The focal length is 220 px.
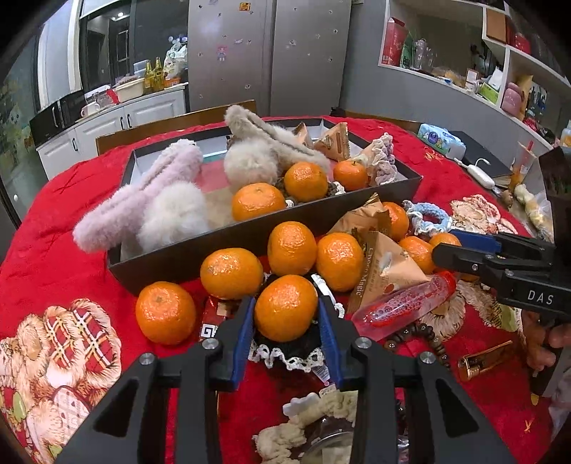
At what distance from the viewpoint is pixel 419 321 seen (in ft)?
0.447

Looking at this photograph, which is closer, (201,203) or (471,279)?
(201,203)

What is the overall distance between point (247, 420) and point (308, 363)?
48mm

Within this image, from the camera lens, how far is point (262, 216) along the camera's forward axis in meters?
0.140

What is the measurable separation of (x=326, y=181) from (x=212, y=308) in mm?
141

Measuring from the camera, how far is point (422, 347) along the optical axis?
12.1 centimetres

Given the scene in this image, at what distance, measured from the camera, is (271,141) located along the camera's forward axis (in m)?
0.189

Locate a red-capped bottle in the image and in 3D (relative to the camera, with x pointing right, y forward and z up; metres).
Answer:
[403, 305], at (0.076, 0.123, -0.039)

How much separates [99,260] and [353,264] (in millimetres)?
218

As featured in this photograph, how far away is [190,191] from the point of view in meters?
0.134

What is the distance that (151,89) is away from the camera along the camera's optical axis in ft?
3.303

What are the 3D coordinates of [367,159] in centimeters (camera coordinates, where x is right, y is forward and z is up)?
(9.5, 22.9, 10.1)

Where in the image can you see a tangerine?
(286, 308)

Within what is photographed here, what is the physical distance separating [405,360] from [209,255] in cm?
12.6

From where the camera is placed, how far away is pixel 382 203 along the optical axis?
0.189 m

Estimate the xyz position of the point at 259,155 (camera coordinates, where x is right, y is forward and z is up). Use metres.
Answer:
(-0.023, 0.182, 0.080)

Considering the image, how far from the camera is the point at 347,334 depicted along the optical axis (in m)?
0.084

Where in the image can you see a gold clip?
(484, 359)

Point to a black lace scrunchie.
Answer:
(286,352)

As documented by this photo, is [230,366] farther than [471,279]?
No

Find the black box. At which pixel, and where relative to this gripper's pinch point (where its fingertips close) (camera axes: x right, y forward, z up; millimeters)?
(221, 243), offset (-41, 5, 36)

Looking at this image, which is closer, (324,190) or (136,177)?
(324,190)
